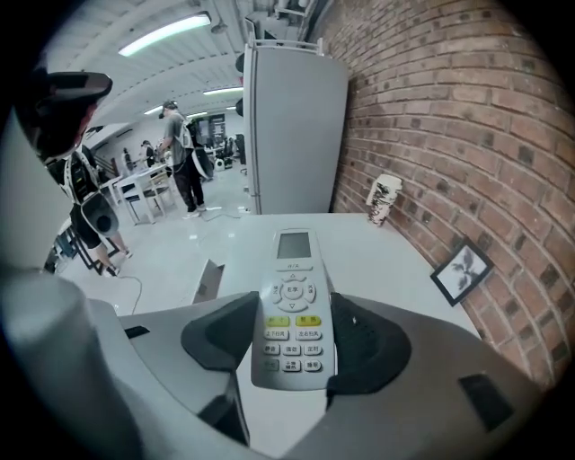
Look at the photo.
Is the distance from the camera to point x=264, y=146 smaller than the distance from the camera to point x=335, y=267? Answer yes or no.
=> no
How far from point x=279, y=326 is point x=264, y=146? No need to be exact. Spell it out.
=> seven hundred fifty-seven millimetres
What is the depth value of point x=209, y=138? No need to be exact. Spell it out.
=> four thousand four hundred twenty-five millimetres
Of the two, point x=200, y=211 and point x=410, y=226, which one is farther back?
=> point x=200, y=211
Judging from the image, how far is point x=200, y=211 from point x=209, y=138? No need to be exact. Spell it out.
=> four thousand six hundred seventy-six millimetres
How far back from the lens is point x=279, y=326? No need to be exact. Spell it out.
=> seventy-six millimetres
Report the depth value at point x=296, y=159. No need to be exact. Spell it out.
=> seven hundred seven millimetres
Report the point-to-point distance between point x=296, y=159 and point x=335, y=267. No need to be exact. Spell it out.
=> six hundred twenty-four millimetres
